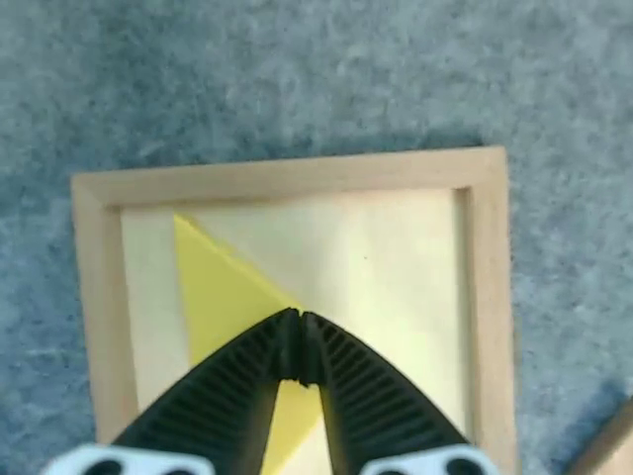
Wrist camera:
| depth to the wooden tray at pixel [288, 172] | 4.8 inches |
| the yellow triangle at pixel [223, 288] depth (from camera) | 5.0 inches |
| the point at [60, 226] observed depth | 5.3 inches |
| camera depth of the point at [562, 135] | 4.7 inches |
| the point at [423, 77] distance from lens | 4.8 inches |
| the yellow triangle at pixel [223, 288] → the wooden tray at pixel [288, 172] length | 1.5 inches |
